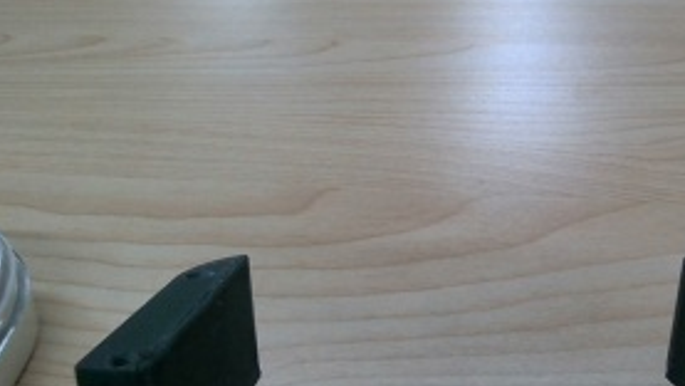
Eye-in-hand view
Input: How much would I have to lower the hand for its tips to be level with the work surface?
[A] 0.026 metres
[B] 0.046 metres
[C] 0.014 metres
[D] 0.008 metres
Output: B
